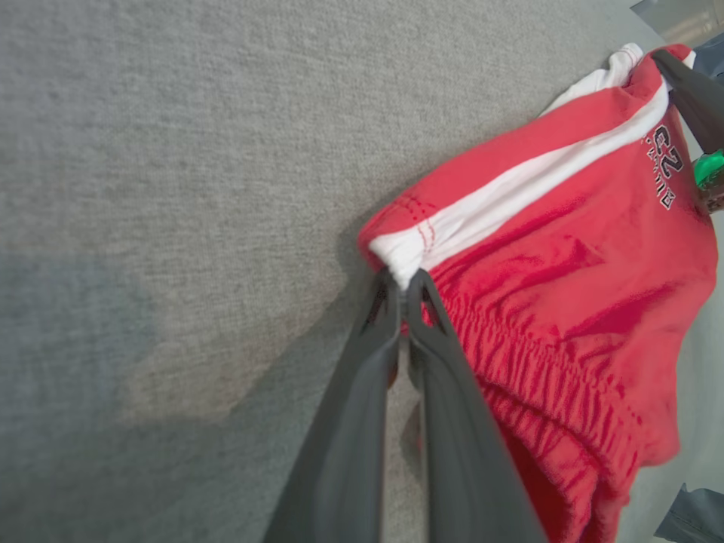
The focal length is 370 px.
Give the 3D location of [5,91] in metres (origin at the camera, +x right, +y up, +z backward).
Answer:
(-0.065, 0.033, -0.066)

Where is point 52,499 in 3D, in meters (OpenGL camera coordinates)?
(-0.055, -0.041, -0.066)

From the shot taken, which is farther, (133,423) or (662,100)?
(662,100)

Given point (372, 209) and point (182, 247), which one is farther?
point (372, 209)

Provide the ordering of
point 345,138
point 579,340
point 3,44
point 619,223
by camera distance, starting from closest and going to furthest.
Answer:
point 3,44
point 345,138
point 579,340
point 619,223

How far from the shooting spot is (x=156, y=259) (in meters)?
0.08

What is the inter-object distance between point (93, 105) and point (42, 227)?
2.6cm

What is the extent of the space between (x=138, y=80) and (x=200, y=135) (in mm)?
16

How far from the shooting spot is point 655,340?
0.15m

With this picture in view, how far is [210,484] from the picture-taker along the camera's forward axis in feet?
0.26

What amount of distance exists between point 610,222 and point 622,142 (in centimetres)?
4.4

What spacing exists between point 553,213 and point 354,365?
119 mm

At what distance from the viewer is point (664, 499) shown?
0.26 metres

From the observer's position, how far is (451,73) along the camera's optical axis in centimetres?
13.5

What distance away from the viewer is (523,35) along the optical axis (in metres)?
0.17

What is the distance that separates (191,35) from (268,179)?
0.121ft

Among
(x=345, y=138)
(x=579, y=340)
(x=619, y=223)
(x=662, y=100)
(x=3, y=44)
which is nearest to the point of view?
(x=3, y=44)

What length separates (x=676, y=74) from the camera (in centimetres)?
21.4

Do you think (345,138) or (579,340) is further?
(579,340)

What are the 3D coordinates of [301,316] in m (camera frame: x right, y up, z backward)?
(-0.015, -0.011, -0.094)

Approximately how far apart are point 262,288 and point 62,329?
0.123 ft

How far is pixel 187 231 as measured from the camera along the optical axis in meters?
0.08

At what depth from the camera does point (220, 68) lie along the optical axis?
3.44 inches
